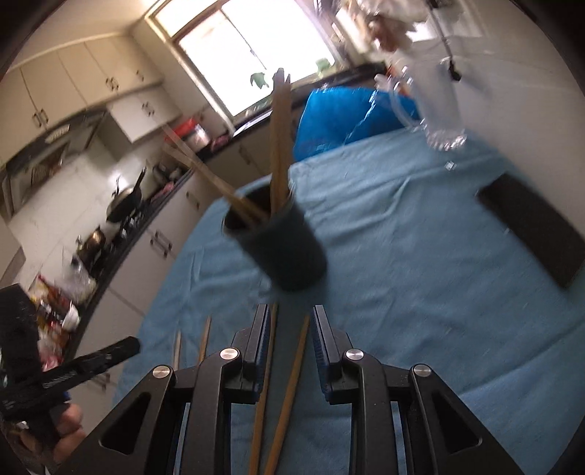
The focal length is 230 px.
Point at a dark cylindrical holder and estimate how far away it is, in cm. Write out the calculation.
Location: (285, 248)
Endpoints: (251, 257), (309, 226)
Size in pixels = √((309 − 251)² + (257 − 226)²) = 66 px
Real size ≈ 6.4 cm
Distance = focal length × real size ÷ size in pixels = 230 × 6.4 ÷ 66 = 22.3 cm
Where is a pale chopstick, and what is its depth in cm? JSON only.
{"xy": [291, 388], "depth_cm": 17.0}
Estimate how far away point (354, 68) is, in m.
1.212
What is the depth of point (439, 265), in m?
0.179
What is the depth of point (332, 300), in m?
0.220
